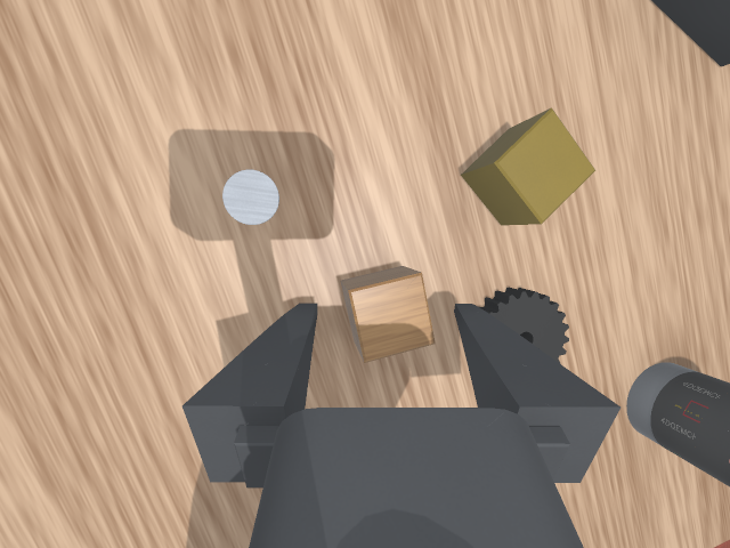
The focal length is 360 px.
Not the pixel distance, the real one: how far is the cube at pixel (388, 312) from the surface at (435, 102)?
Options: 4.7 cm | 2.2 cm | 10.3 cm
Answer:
10.3 cm
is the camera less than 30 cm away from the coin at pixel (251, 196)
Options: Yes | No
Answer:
Yes
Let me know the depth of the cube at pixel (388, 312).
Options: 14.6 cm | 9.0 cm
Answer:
14.6 cm
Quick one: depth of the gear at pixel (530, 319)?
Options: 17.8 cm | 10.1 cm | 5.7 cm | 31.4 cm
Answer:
17.8 cm
